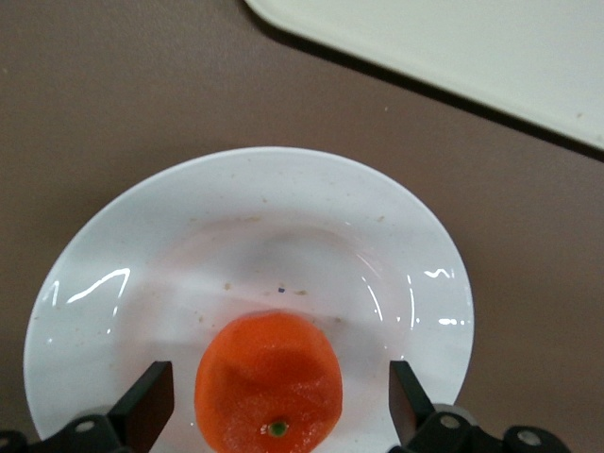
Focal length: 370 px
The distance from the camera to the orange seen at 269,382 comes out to 15.5 centimeters.
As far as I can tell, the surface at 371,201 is 17.4 centimeters from the camera.
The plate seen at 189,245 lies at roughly 17.7 centimeters from the camera.
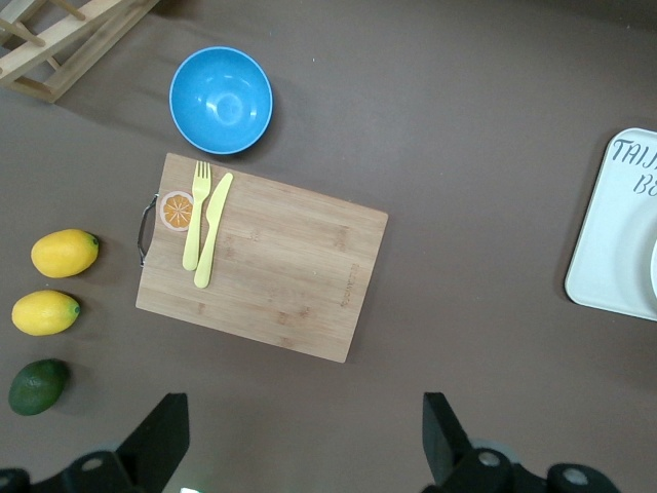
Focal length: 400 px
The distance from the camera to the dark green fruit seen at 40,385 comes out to 57.8 centimeters.
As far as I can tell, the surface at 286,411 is 63.4 centimeters from the camera.
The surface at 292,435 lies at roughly 64.0 centimeters from the camera.
